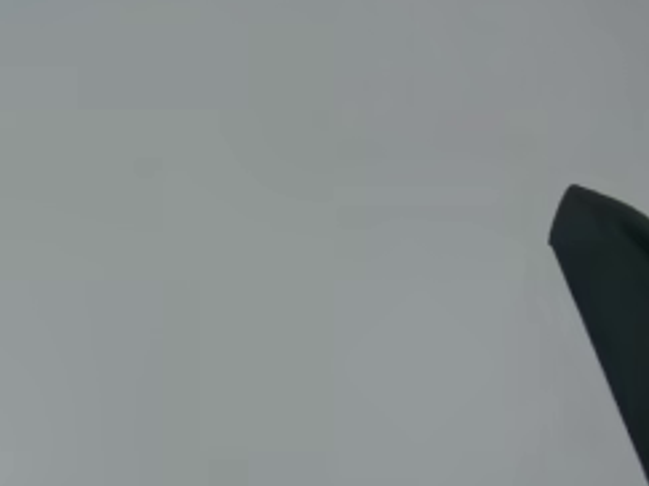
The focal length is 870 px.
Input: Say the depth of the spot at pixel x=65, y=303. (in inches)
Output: 11.3 inches
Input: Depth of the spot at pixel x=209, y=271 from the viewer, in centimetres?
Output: 30.4 centimetres
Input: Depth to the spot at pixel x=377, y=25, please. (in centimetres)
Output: 43.1 centimetres
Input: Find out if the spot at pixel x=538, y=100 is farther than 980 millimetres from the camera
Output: no
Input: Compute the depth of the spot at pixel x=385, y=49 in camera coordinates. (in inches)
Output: 16.4 inches
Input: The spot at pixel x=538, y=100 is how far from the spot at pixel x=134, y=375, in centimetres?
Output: 22.1 centimetres
